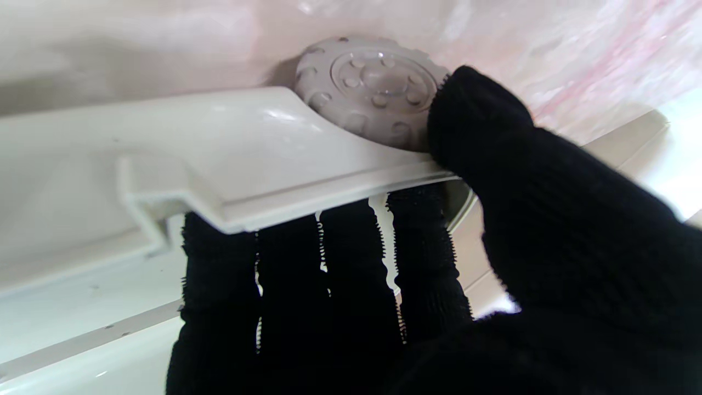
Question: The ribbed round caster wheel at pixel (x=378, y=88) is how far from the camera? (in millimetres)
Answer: 99

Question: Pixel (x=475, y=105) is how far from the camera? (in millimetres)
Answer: 65

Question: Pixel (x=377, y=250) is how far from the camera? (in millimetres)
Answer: 102

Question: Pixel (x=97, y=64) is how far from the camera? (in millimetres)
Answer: 83

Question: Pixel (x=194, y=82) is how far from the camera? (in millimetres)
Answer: 100

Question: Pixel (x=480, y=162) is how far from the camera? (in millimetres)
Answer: 63

